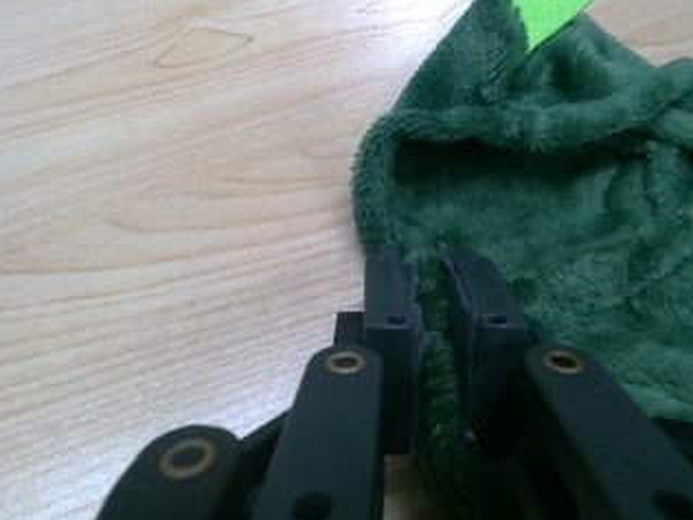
**The spot at pixel (x=450, y=404) — depth? (Unit: centimeters) Number only.**
8.1

**Between the spot at pixel (x=444, y=152) and the spot at pixel (x=641, y=330), which is further from where the shot was taken?**
spot at pixel (x=444, y=152)

**Tell me whether the spot at pixel (x=180, y=115) is closer to the camera than the spot at pixel (x=555, y=51).**
Nope.

**The spot at pixel (x=47, y=148) — depth? (Unit: centimeters) Number only.**
13.7

**Next, the distance between the spot at pixel (x=641, y=330) and the spot at pixel (x=444, y=152). (Unit: centimeters) Number only.**
5.6

**What's the depth to the spot at pixel (x=80, y=88)? (Unit: centimeters) Number only.**
14.7

